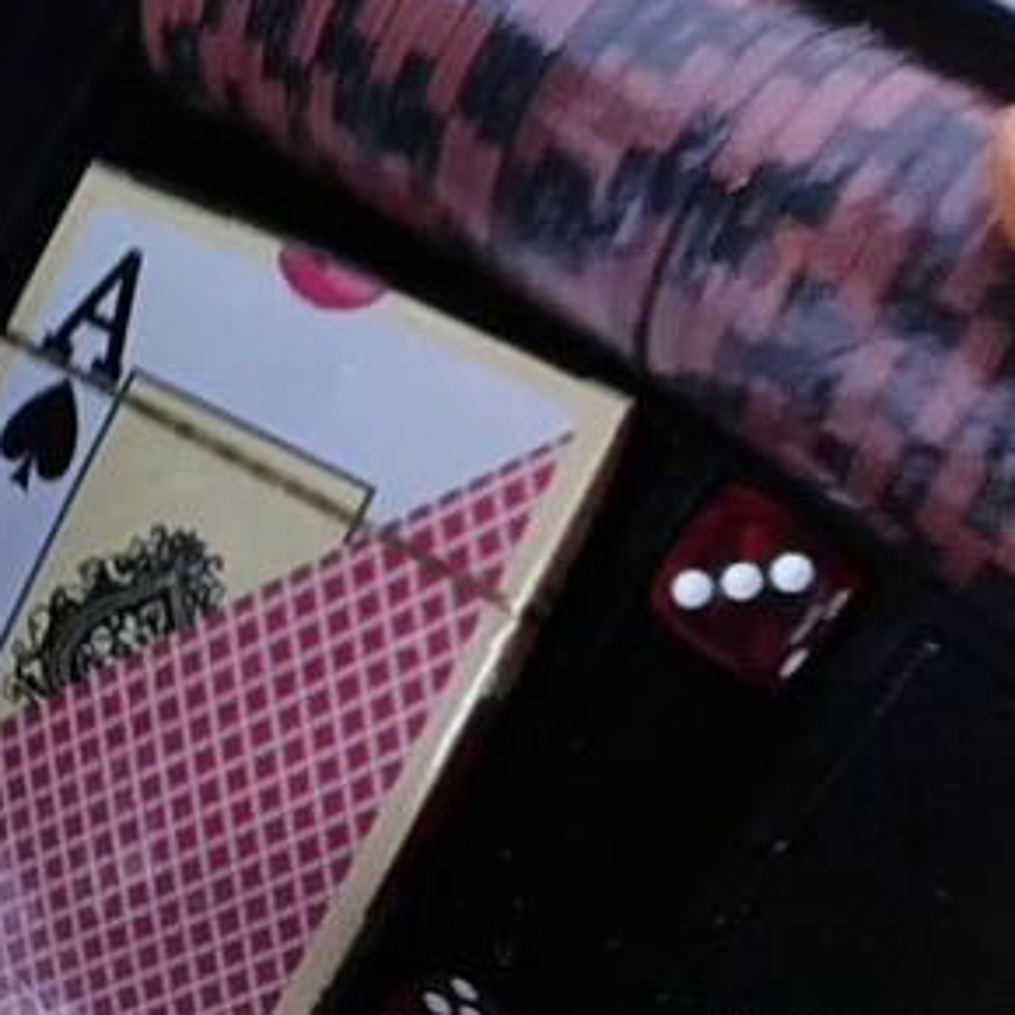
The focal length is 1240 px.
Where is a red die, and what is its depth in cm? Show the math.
Pixel: (757, 589)
Opposite edges: (683, 533), (820, 642)
Size in the image = sqrt((820 - 683)^2 + (642 - 533)^2) = 175 px
True size ≈ 1.7 cm
Depth = focal length * true size / size in the image = 1240 * 1.7 / 175 = 12.0 cm
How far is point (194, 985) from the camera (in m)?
0.120
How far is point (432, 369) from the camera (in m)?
0.119
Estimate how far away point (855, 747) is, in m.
0.120
